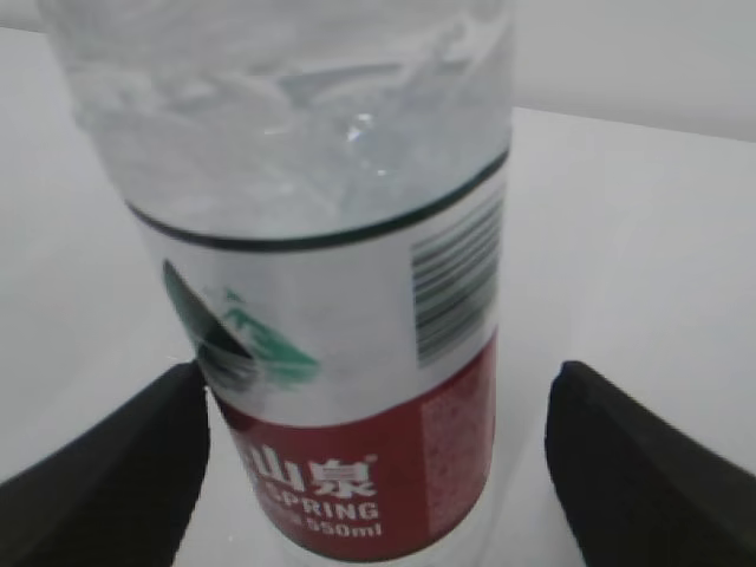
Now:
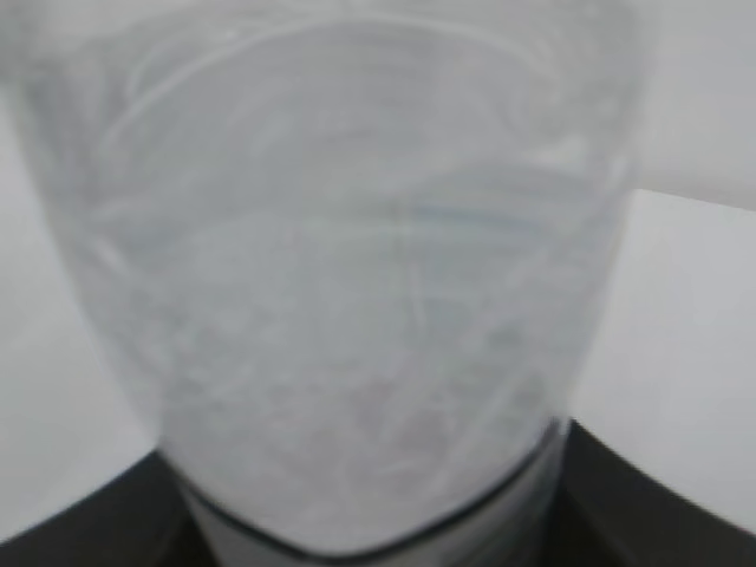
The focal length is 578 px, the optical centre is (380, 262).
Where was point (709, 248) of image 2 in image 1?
[639, 169]
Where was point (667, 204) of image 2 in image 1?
[604, 134]
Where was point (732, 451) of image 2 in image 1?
[655, 326]
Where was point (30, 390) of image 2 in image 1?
[23, 317]
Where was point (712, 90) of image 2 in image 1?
[642, 26]
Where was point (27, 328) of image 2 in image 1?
[11, 265]
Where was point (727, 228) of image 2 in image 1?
[654, 151]
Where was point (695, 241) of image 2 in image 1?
[627, 163]
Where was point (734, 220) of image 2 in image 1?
[661, 144]
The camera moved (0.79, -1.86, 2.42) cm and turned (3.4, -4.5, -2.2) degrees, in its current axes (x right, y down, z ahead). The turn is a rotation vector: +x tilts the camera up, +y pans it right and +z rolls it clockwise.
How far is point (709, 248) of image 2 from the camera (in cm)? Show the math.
In image 1: (639, 169)
Lens distortion: small
Without the rotation = (639, 169) rotated by (-3.4, 4.5, 2.2) degrees = (696, 212)
Disparity in y = 212 − 248 = -36 px
Pixels from centre = 212 − 262 = -50 px
Depth = (focal length × move down − pixels from centre × move ahead) ÷ disparity = (578 × (-1.86) − (-50) × 2.42) ÷ (-36) = (-1075.08 − (-121)) ÷ (-36) = -954.08 ÷ (-36) = 26.5 cm
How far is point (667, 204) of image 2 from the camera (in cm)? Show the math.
In image 1: (604, 134)
Lens distortion: small
Without the rotation = (604, 134) rotated by (-3.4, 4.5, 2.2) degrees = (659, 176)
Disparity in y = 176 − 204 = -28 px
Pixels from centre = 176 − 262 = -86 px
Depth = (focal length × move down − pixels from centre × move ahead) ÷ disparity = (578 × (-1.86) − (-86) × 2.42) ÷ (-28) = (-1075.08 − (-208.12)) ÷ (-28) = -866.96 ÷ (-28) = 31.0 cm
